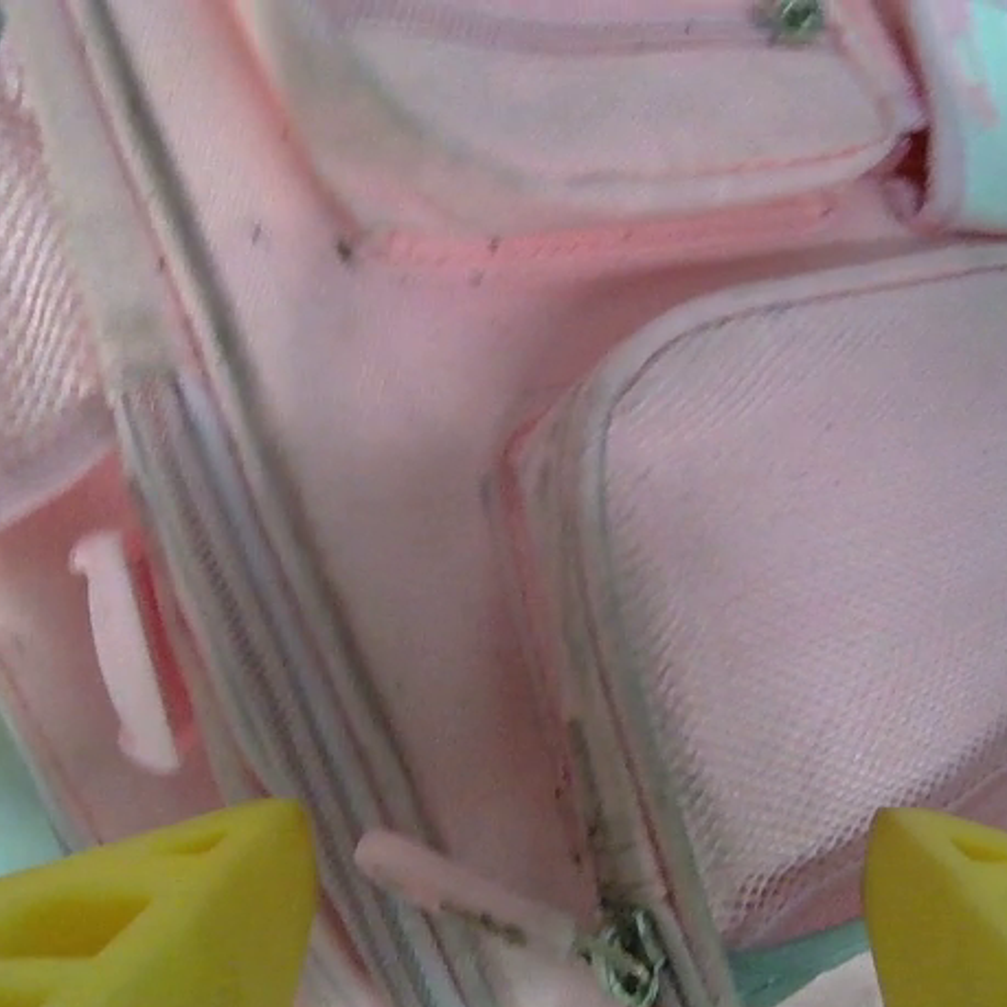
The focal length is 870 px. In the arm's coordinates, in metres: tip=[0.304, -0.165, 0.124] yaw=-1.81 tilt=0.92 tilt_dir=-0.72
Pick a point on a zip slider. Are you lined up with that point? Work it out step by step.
Zip slider: pixel (624, 953)
Going straight down, the gripper lands at: (468, 842)
Error right in the picture ≈ 0.014 m
Error up in the picture ≈ -0.013 m
Picture right, in the arm's axes = (cos(yaw), sin(yaw)) = (cos(-1.81), sin(-1.81)) = (-0.237, -0.972)
Picture up, in the arm's axes = (-sin(yaw), cos(yaw)) = (0.972, -0.237)
Move = error right × picture right + error up × picture up = 0.014 × (-0.237, -0.972) + (-0.013) × (0.972, -0.237) = (-0.016, -0.011) m
Goal = tip + move = (0.304, -0.165) + (-0.016, -0.011) = (0.288, -0.176) m
Length of the move = √((-0.016)² + (-0.011)²) = 0.019 m
Lined up (within 0.02 m)? 0.019 < 0.02, so yes
